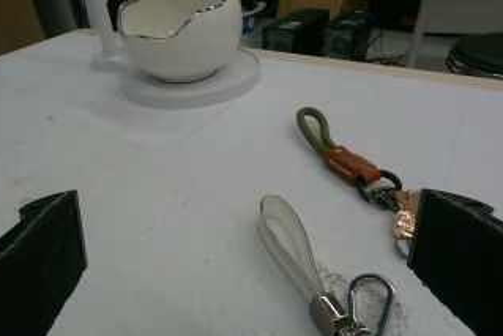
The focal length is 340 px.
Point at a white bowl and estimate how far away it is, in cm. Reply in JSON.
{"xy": [180, 33], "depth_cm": 32.1}
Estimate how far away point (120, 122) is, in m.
0.352
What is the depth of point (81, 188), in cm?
27.0
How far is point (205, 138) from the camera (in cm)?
31.1
